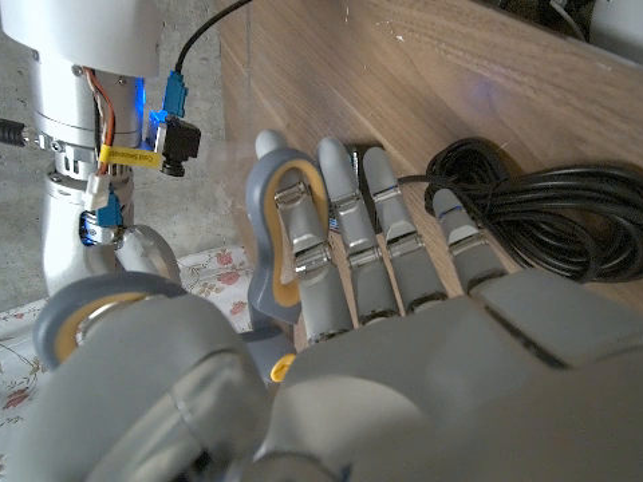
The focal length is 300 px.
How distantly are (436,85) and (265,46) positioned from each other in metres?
0.363

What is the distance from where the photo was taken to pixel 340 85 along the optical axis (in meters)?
0.330

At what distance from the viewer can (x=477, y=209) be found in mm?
172

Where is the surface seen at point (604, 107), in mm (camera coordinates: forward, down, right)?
(141, -59, 137)

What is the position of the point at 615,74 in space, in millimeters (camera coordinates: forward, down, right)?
(136, -71, 136)

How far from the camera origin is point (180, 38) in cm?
72.1

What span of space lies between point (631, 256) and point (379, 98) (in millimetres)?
216

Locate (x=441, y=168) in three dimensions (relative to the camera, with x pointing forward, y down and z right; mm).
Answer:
(212, -48, 86)

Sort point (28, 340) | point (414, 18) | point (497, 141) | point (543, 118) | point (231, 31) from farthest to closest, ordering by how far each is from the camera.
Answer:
point (28, 340), point (231, 31), point (414, 18), point (497, 141), point (543, 118)

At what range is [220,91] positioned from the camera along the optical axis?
2.665 ft

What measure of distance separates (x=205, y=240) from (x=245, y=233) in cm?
29.3

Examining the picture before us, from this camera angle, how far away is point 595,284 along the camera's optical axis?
0.159m

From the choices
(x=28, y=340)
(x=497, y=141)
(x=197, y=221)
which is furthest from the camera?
(x=197, y=221)

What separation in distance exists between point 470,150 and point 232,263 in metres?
0.899

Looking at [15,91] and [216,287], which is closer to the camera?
[15,91]

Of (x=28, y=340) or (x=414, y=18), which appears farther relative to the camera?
(x=28, y=340)

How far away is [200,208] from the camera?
1.027 meters

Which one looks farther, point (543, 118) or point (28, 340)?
point (28, 340)

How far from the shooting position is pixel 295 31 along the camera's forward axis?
39.6 cm

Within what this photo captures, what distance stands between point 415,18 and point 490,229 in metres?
0.163

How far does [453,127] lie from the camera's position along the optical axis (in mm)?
217

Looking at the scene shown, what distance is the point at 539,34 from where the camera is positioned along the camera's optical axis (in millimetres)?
159

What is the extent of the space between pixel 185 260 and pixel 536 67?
101.9cm
